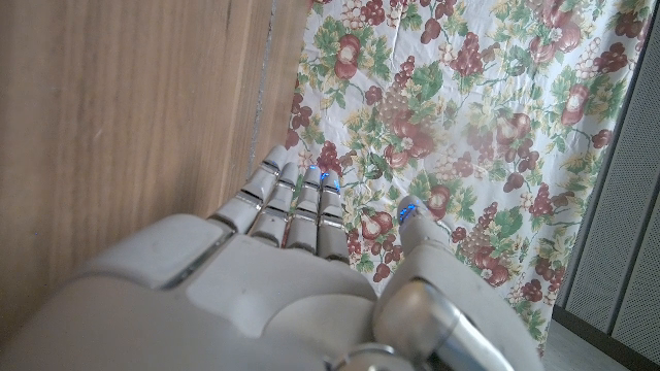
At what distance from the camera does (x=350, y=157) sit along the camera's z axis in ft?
1.955

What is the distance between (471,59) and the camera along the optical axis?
564 millimetres

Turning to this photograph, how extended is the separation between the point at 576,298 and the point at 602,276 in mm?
158

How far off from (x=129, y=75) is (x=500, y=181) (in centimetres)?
74.0

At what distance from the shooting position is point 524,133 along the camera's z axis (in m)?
0.595

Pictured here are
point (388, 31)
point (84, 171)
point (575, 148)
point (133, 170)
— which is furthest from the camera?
point (575, 148)

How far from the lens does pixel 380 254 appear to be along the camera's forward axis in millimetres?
639

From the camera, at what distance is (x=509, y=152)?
602mm

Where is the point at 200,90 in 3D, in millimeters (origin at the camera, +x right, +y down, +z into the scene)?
(-105, -75, 181)

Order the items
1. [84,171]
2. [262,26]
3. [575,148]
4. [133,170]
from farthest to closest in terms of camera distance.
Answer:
[575,148] → [262,26] → [133,170] → [84,171]

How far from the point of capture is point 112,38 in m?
0.107

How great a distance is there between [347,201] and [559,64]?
2.007ft

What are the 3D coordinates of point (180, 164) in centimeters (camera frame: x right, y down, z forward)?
(-11.6, -2.1, 17.5)

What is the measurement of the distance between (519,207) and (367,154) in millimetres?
437

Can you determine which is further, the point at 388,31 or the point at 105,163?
the point at 388,31

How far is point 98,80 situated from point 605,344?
5.811ft

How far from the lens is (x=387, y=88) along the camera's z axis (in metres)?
0.573

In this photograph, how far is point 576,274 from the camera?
1183 millimetres

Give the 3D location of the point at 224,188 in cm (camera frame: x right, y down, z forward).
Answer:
(-12.4, -0.6, 26.2)

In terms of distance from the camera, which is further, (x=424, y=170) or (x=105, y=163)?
(x=424, y=170)

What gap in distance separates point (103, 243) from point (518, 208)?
0.803m

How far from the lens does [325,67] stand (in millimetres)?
565

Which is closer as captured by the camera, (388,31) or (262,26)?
(262,26)
